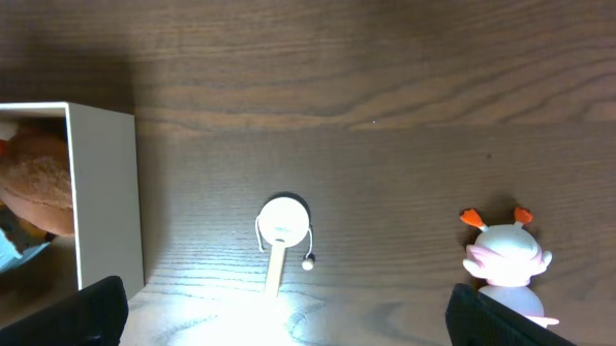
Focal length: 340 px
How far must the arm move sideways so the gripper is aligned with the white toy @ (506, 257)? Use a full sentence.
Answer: The left-right offset of the white toy @ (506, 257) with respect to the end effector is 0.196 metres right.
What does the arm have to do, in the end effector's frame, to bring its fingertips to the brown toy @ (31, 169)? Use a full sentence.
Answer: The fingertips will meet the brown toy @ (31, 169) after a gripper-frame move of 0.207 metres left, 0.030 metres down and 0.178 metres forward.
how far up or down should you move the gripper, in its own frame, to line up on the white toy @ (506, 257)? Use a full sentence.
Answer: The TCP, moving up or down in the gripper's frame to center on the white toy @ (506, 257), needs to go 0.110 metres down.
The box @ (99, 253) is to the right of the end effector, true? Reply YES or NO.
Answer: NO
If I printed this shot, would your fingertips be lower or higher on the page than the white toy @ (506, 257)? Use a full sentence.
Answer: The fingertips are lower in the shot.
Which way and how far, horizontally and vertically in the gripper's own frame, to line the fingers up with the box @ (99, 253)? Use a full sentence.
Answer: The sideways and vertical offset from the gripper's axis to the box @ (99, 253) is 0.154 metres left and 0.096 metres down.
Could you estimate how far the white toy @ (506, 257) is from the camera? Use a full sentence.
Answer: From the lens, the white toy @ (506, 257) is about 0.295 metres away.
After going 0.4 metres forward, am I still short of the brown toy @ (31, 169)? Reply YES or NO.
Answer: NO
